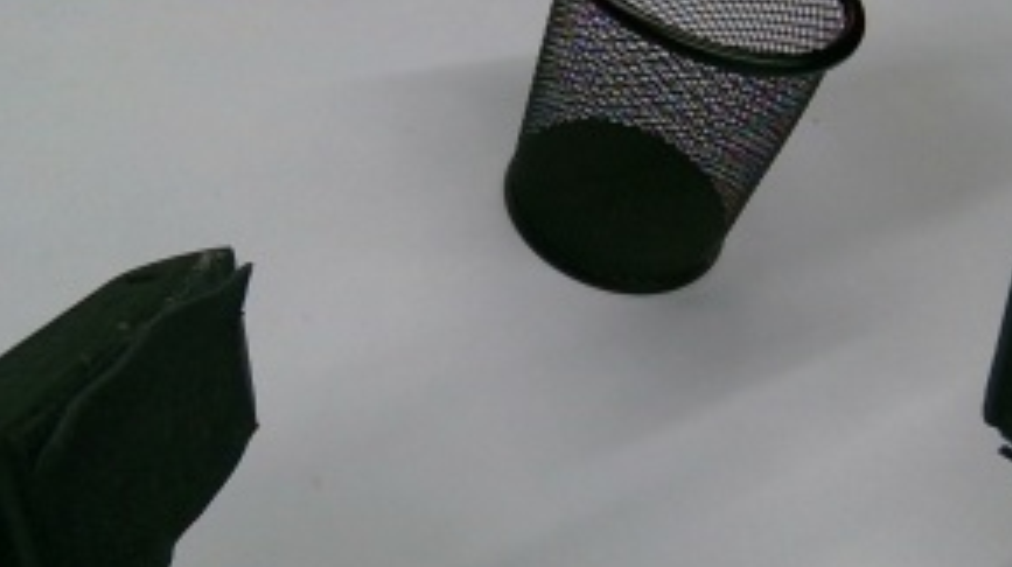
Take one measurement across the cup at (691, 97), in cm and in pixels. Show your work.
Actual span ≈ 7.8 cm
Edges: (537, 68), (798, 118)
Span in pixels = √((798 − 537)² + (118 − 68)²) = 266 px
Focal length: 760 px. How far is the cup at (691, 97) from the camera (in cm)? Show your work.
Depth = focal length × actual span / span in pixels = 760 × 7.8 / 266 = 22.3 cm
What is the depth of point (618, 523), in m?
0.208
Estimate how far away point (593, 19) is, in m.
0.195
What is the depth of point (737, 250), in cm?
28.7
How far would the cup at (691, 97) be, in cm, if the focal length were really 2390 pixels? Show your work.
Depth = focal length × actual span / span in pixels = 2390 × 7.8 / 266 = 70.1 cm
